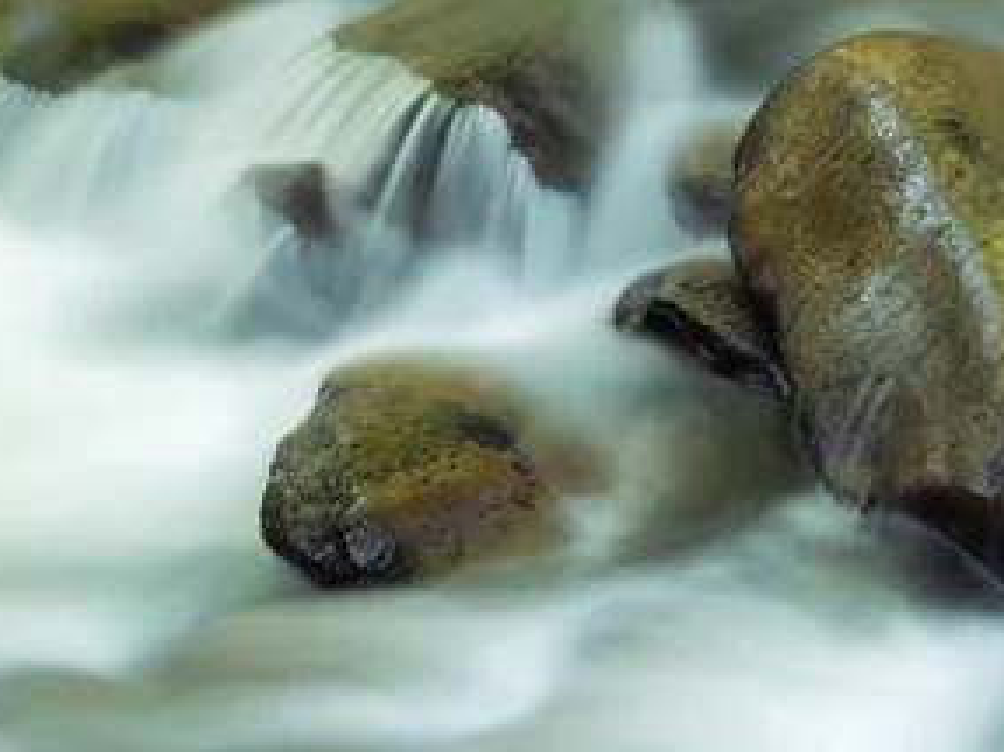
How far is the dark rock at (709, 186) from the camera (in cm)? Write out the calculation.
Endpoints: (712, 123), (697, 235)
Physical size ≈ 38.4 cm
Apparent size = √((712 − 697)² + (235 − 123)²) = 113 px
Focal length ≈ 2350 px
Distance from the camera = focal length × physical size ÷ apparent size = 2350 × 38.4 ÷ 113 = 798.6 cm
